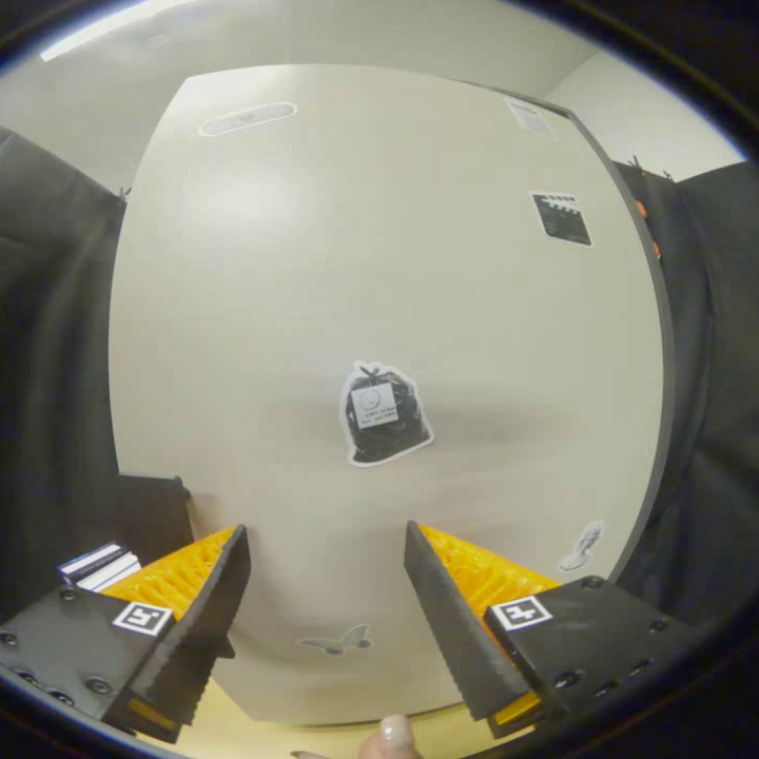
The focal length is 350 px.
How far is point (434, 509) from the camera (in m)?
0.15
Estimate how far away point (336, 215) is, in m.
0.16
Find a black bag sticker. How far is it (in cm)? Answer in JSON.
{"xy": [384, 423], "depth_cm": 15.5}
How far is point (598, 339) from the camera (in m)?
0.15
